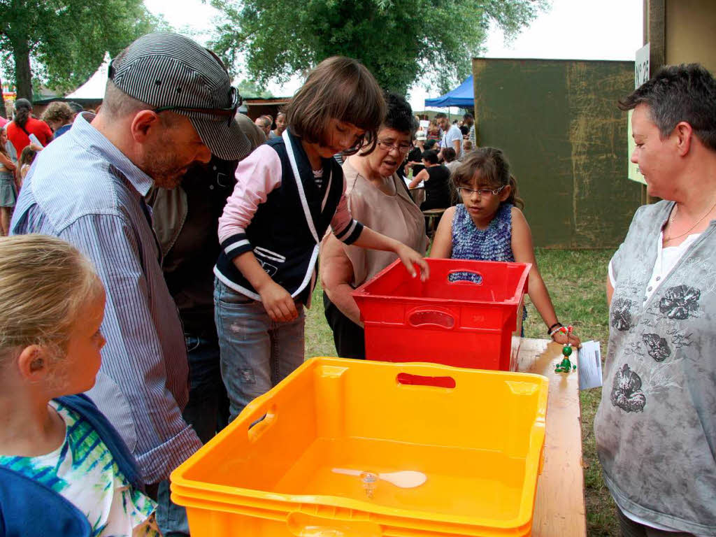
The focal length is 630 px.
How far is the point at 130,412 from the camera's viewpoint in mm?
1188

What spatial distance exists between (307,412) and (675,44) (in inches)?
109

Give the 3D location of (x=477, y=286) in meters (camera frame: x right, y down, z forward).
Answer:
(0.46, 0.07, 2.43)

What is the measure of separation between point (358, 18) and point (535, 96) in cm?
1444

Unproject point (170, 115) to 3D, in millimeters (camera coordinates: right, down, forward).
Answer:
(-395, -324, 1328)

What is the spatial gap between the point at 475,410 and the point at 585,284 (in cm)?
527

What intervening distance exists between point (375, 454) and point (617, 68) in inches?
277

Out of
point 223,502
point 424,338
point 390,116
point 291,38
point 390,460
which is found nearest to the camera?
point 223,502

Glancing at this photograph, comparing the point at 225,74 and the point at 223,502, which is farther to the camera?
the point at 225,74

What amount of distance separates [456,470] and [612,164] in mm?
6903

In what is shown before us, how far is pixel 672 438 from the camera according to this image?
58.2 inches

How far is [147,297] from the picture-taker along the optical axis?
49.9 inches

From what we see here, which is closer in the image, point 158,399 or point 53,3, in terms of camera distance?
point 158,399

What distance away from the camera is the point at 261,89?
78.9 ft

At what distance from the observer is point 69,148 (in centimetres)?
127

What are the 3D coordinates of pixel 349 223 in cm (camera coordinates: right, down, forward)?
(-3, -16, 221)

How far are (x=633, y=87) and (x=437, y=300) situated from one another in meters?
6.68

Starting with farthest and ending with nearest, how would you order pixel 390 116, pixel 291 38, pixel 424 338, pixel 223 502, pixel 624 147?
pixel 291 38
pixel 624 147
pixel 390 116
pixel 424 338
pixel 223 502

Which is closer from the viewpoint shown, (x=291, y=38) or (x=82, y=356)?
(x=82, y=356)

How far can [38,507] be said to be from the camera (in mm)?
958

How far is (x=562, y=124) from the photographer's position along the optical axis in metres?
7.53

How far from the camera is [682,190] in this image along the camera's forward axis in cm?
156

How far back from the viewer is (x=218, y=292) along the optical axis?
204 centimetres
